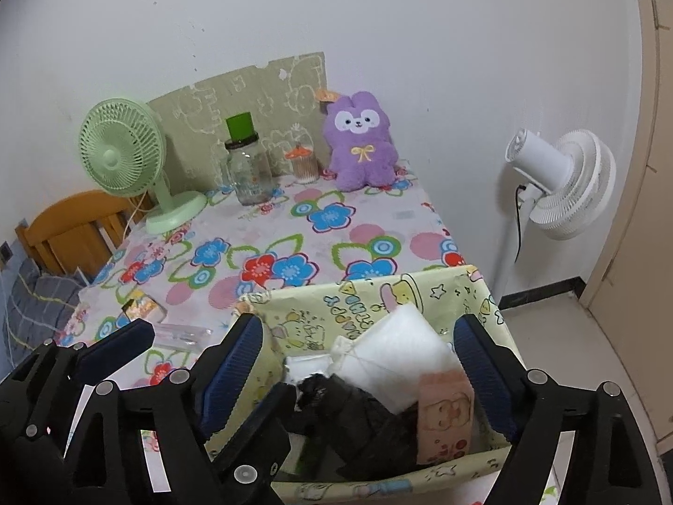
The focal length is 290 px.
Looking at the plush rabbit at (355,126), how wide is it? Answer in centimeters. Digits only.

12.2

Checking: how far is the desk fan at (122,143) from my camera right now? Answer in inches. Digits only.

14.6

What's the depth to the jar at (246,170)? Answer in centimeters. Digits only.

52.4

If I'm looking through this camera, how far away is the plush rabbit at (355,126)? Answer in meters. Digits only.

0.534

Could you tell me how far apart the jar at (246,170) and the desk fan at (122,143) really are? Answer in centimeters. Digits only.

26.4

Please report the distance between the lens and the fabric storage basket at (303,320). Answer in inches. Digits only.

9.1

